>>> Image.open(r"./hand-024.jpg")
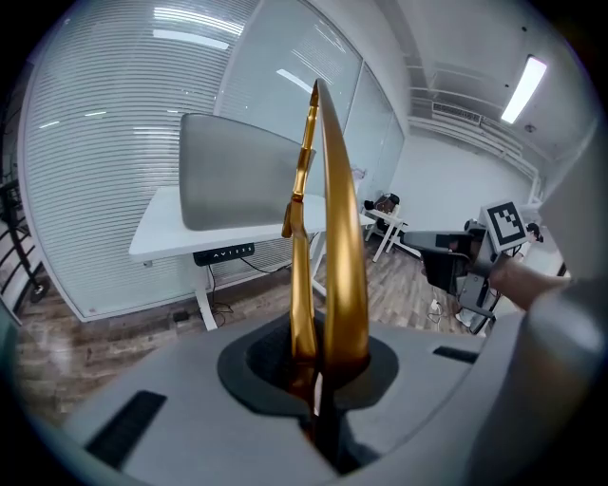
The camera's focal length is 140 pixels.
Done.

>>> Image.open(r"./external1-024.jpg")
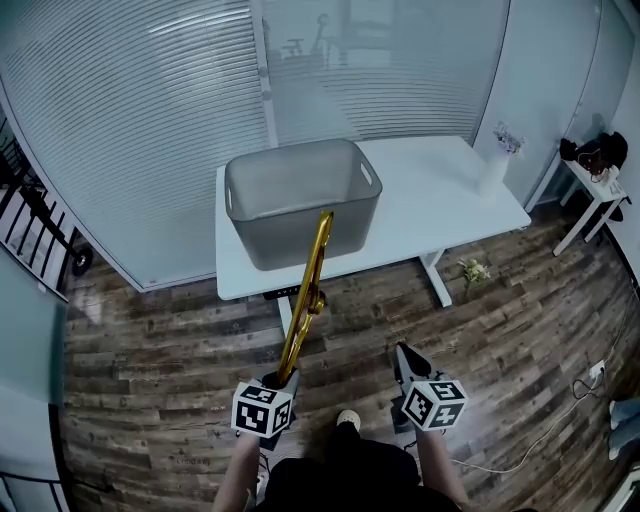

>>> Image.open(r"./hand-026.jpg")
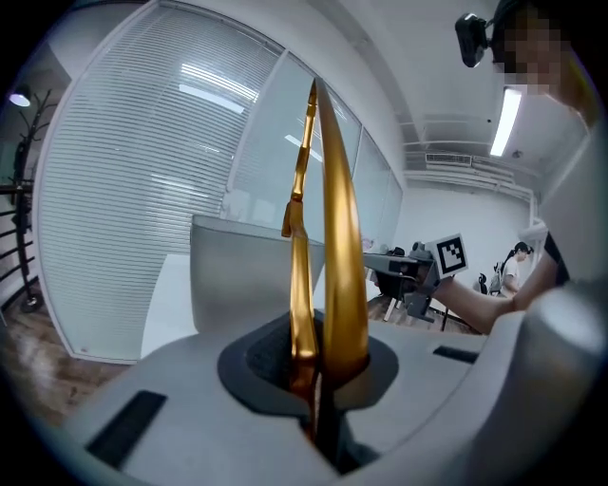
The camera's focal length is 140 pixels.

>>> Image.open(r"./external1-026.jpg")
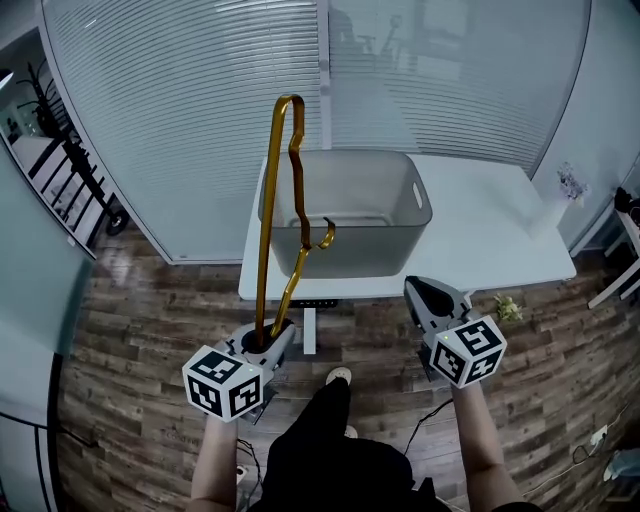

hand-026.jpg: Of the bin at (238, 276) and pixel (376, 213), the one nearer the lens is the bin at (238, 276).
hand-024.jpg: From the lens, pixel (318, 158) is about 110 cm away.
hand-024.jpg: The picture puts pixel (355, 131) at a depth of 123 cm.
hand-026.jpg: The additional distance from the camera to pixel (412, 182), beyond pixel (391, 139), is 84 cm.
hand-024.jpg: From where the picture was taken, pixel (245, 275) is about 120 cm away.
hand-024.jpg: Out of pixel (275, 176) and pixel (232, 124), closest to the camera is pixel (232, 124).
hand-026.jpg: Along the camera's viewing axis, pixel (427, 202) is 251 cm out.
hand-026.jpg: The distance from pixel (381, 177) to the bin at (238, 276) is 226 cm.
